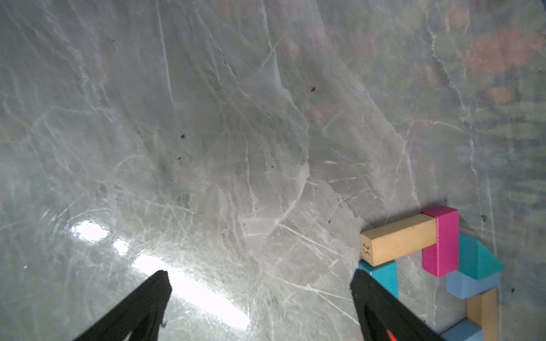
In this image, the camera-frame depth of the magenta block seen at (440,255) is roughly 188 mm.
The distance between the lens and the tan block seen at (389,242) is 171 mm.
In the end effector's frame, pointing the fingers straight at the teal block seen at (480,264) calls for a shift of 206 mm right and 69 mm down.
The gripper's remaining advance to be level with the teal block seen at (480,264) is 62 mm.
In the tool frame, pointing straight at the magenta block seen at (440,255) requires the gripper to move down.
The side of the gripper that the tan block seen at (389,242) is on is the right.
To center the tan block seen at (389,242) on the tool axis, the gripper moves 111 mm right and 42 mm down.
